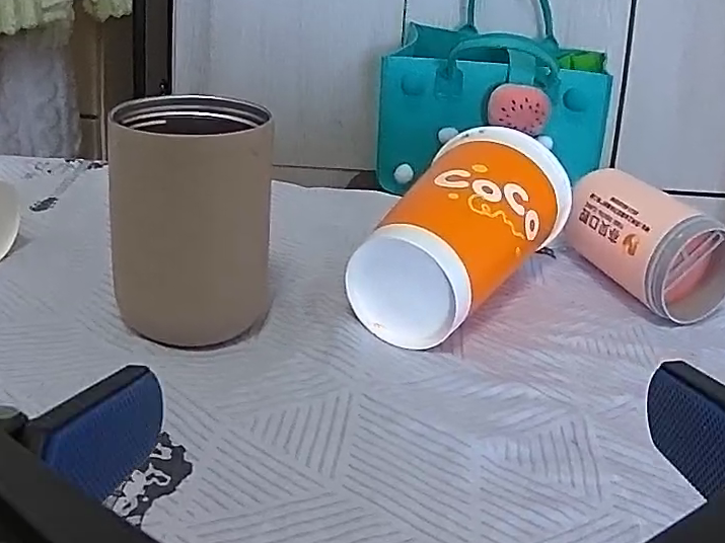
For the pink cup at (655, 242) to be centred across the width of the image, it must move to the left.
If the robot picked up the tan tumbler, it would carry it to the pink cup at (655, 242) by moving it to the right in the frame.
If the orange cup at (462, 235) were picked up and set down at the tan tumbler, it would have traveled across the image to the left.
